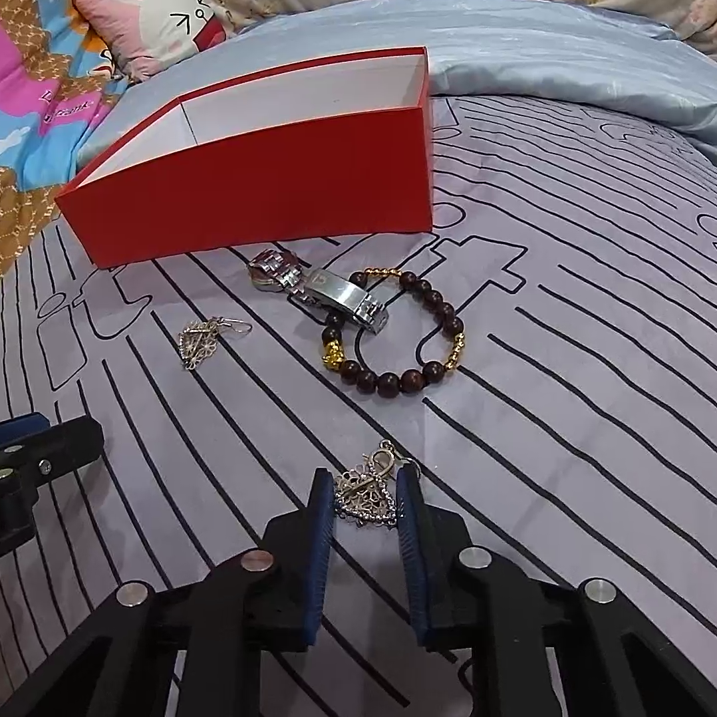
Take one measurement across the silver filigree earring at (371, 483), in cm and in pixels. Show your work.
Real span ≈ 2.9 cm
Edges: (357, 523), (387, 440)
Apparent span = sqrt((387 - 357)^2 + (523 - 440)^2) = 88 px
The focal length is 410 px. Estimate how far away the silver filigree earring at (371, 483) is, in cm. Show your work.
Depth = focal length * real span / apparent span = 410 * 2.9 / 88 = 13.5 cm
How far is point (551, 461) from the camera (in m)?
0.122
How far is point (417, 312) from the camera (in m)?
0.167
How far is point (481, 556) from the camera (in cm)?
7.7
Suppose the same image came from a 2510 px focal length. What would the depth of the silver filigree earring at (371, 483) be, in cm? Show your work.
Depth = focal length * real span / apparent span = 2510 * 2.9 / 88 = 82.7 cm
